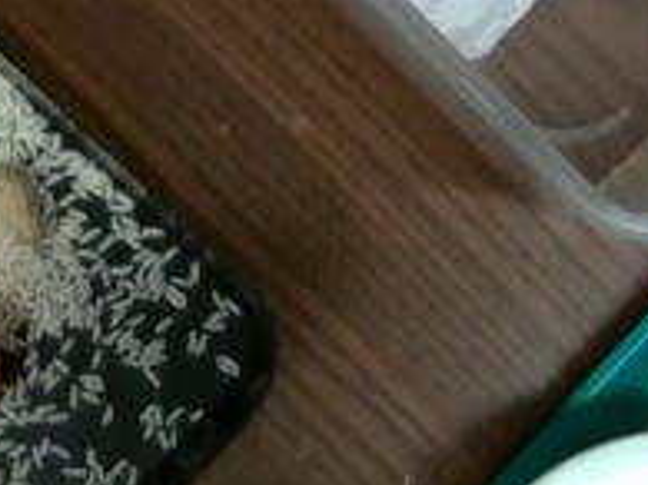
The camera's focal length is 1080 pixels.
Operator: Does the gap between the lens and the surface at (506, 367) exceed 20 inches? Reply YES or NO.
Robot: NO
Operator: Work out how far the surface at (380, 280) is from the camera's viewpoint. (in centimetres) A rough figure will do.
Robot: It's about 30 centimetres away.
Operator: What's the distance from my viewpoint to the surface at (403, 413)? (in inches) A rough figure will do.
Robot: The surface at (403, 413) sits about 12 inches away.
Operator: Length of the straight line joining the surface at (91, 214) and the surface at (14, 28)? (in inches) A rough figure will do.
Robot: Around 2 inches, point to point.
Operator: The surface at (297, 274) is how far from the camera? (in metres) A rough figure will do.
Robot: About 0.30 metres.
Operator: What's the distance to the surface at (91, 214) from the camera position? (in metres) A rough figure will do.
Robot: Its depth is about 0.30 metres.
